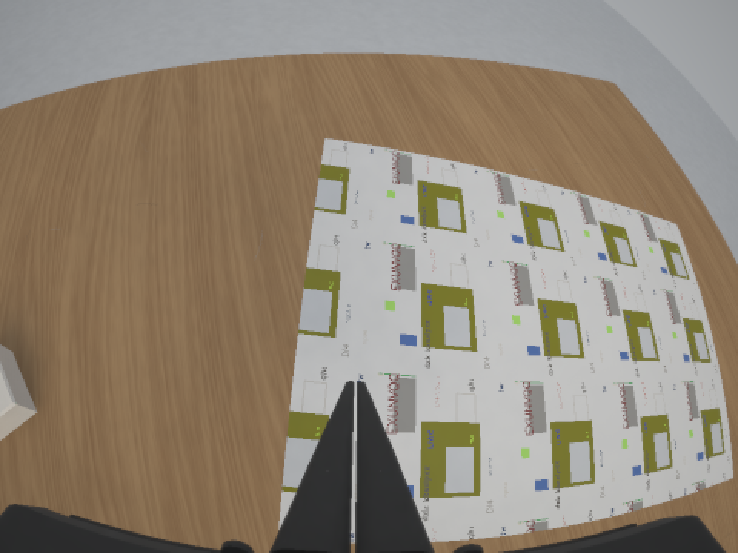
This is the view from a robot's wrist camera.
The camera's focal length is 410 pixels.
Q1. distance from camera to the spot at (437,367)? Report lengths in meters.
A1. Estimated at 0.179 meters.

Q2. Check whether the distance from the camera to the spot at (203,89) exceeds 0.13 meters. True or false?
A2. true

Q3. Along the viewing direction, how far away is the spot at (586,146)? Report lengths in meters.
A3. 0.294 meters, roughly.

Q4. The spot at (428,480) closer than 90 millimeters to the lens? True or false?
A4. false

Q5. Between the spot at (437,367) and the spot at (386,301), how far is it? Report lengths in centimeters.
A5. ~3.9 centimeters

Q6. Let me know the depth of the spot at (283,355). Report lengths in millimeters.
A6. Close to 168 millimeters.

